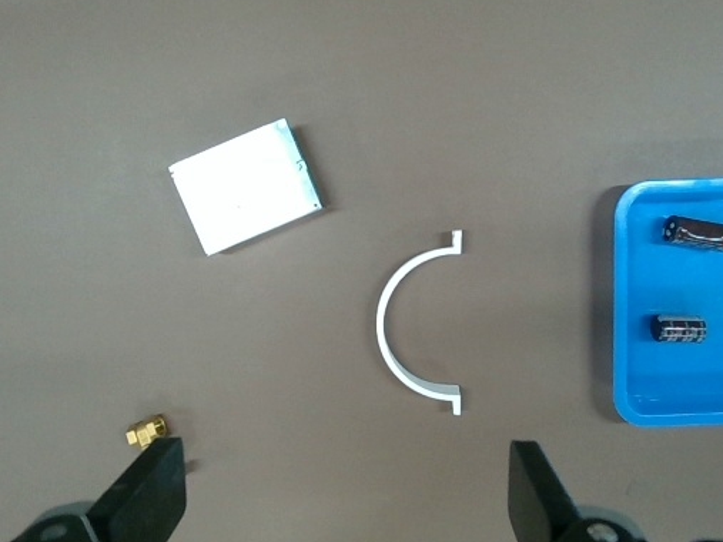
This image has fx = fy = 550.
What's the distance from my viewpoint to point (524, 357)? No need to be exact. 61cm
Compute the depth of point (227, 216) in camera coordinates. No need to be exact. 57cm
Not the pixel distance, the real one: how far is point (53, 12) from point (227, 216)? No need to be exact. 29cm
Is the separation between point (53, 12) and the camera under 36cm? No
